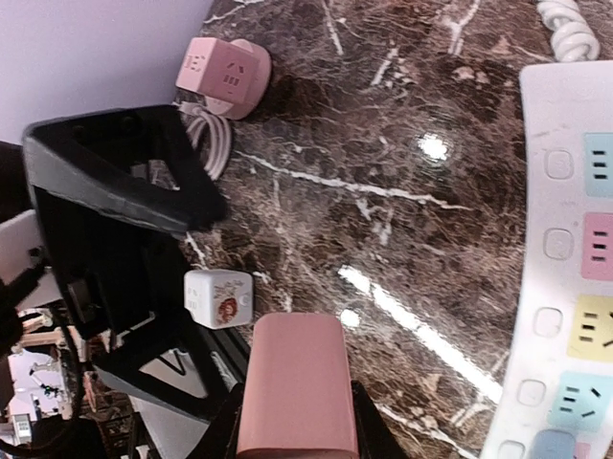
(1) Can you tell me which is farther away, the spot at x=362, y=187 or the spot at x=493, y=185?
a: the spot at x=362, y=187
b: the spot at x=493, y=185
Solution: a
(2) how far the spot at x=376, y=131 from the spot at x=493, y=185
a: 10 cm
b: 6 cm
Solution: a
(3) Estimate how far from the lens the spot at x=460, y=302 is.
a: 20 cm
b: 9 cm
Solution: a
